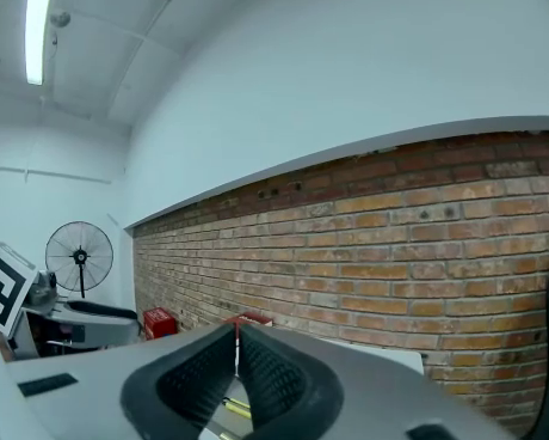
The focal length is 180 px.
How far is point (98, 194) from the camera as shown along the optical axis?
1742mm

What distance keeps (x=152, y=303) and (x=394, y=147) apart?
2266 mm

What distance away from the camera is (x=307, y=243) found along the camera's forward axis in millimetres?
713

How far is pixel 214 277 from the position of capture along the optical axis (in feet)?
3.264

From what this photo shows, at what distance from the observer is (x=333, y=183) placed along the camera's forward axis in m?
0.676

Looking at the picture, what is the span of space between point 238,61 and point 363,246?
1118 millimetres

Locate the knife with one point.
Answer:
(236, 408)

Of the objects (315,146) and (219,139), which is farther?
(219,139)

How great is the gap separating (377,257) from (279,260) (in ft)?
1.254

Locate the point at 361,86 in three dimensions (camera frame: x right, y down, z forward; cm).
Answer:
(28.9, -41.9, 49.3)

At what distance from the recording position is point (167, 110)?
130.6 centimetres

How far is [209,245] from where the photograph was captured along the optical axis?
1.042m

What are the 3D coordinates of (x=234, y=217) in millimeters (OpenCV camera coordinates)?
(-212, -17, 942)

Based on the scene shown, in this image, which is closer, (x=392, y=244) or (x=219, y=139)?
(x=392, y=244)

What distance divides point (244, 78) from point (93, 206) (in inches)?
97.55

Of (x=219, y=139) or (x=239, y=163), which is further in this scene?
(x=219, y=139)

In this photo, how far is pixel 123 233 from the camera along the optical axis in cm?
199.1

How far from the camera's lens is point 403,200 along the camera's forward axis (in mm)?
542
